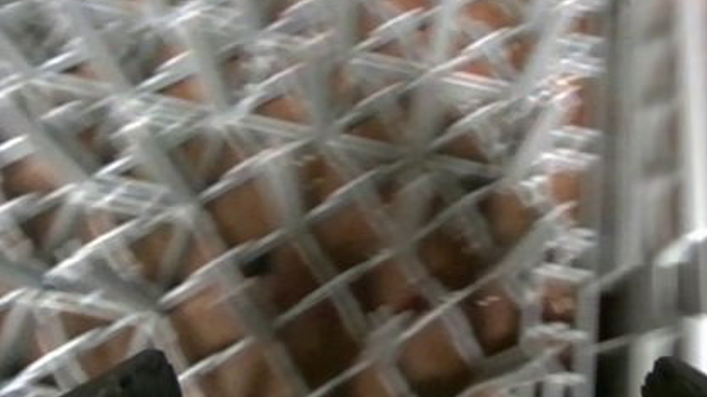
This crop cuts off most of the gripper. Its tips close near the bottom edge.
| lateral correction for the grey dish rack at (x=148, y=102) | Left: 14.3 centimeters |
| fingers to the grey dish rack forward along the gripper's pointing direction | 22.0 centimeters |
